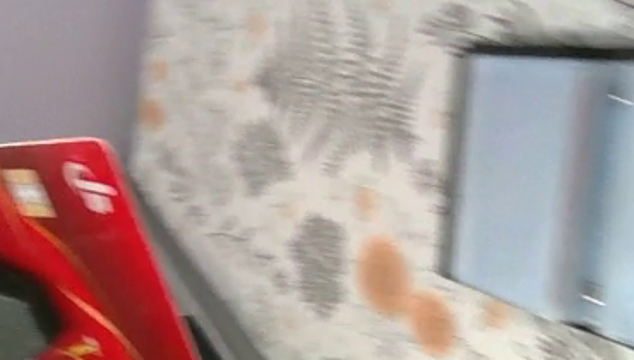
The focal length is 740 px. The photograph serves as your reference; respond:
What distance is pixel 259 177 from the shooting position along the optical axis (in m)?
0.488

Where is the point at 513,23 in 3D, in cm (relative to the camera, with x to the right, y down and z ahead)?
(7.8, -6.3, 31.2)

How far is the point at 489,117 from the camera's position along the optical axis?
1.019 ft

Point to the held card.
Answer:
[88,306]

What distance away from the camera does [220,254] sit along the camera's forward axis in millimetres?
543

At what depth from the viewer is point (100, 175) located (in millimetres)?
126

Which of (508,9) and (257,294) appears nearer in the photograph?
(508,9)

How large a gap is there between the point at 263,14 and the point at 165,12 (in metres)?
0.159

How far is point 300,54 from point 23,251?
1.010 feet

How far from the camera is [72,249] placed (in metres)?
0.140

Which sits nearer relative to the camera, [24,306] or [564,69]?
[24,306]

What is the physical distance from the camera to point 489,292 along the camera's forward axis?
0.314m

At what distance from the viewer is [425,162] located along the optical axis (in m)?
0.356

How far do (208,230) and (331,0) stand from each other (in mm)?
218

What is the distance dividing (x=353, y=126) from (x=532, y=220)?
0.133 metres

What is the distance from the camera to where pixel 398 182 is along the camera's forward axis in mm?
374

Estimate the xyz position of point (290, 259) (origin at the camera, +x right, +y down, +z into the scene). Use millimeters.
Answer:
(-18, 50, 461)

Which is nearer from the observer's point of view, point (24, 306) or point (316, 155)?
point (24, 306)
